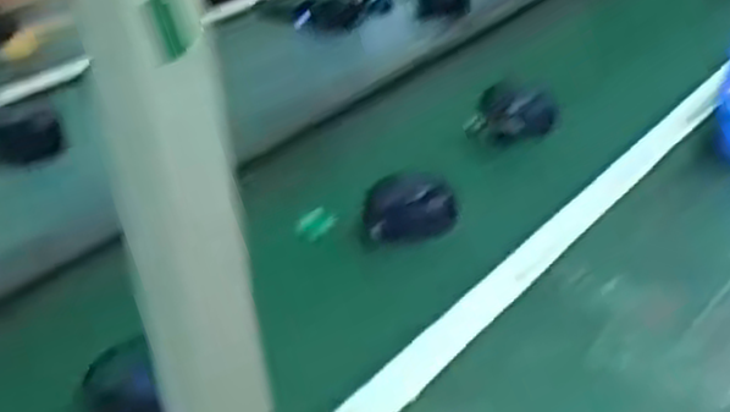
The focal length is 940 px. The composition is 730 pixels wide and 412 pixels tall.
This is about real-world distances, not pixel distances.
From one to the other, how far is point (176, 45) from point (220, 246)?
9.9cm

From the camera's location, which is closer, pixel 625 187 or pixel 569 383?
pixel 569 383

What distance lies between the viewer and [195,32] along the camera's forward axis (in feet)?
1.377

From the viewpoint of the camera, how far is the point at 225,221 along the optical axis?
1.493 feet

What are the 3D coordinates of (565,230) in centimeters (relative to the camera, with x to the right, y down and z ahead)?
(17.1, 2.1, 79.3)

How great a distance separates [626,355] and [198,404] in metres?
0.314

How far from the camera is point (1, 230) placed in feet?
3.484

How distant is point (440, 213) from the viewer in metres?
0.879

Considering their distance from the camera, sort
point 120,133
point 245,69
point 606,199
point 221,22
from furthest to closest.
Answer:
point 221,22 → point 245,69 → point 606,199 → point 120,133

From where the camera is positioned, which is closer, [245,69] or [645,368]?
[645,368]

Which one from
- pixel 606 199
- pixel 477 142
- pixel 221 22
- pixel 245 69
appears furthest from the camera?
pixel 221 22

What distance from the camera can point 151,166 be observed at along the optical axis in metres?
0.426

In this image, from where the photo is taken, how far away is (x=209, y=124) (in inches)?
17.10

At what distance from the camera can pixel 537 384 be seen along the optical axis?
0.633 metres

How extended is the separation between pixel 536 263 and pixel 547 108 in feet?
1.154

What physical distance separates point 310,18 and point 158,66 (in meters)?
0.943

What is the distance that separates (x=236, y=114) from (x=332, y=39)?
238mm

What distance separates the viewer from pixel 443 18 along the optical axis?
1416 millimetres

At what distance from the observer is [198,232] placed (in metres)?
0.447

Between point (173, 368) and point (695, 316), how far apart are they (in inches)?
15.47

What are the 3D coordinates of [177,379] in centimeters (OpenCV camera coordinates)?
(-9.8, 9.0, 49.6)

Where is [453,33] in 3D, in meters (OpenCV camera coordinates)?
(0.134, -0.261, 1.424)

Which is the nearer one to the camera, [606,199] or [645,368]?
[645,368]
